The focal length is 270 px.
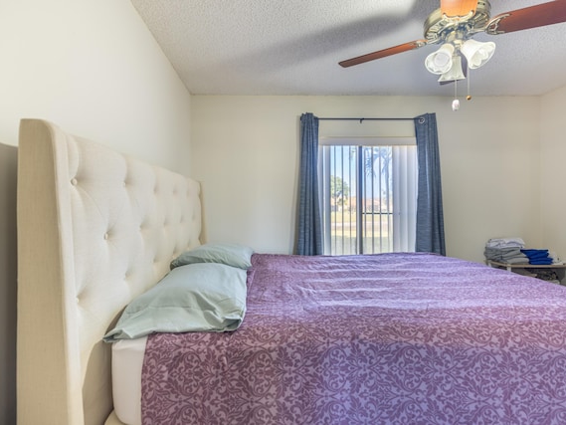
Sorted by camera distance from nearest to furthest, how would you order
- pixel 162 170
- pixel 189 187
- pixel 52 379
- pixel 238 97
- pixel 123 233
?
1. pixel 52 379
2. pixel 123 233
3. pixel 162 170
4. pixel 189 187
5. pixel 238 97

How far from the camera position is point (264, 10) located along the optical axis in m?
1.59

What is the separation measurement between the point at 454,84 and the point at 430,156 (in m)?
0.69

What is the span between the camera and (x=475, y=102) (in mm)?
3034

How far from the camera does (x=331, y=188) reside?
2.96 metres

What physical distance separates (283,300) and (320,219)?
5.44 feet

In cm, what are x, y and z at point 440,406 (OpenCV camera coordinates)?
(48, 59, 87)

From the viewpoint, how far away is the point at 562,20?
4.10ft

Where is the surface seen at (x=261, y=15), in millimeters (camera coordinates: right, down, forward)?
(-134, -1176, 1634)

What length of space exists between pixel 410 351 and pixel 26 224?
1131mm

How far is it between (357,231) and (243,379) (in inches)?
92.9

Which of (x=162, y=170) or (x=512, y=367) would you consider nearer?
(x=512, y=367)

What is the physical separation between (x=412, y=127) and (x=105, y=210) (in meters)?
3.01

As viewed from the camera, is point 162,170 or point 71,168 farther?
point 162,170

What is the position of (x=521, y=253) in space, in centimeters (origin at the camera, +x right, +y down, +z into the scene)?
(234, 40, 284)

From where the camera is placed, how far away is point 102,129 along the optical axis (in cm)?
117

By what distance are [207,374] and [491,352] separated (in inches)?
35.1

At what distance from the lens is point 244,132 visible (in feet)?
9.30

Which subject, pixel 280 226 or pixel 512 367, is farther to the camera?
pixel 280 226

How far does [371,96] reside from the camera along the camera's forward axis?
2929mm

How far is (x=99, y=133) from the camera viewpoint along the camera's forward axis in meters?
1.15

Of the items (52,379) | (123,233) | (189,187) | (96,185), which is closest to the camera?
(52,379)

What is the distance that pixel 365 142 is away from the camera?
9.61 feet
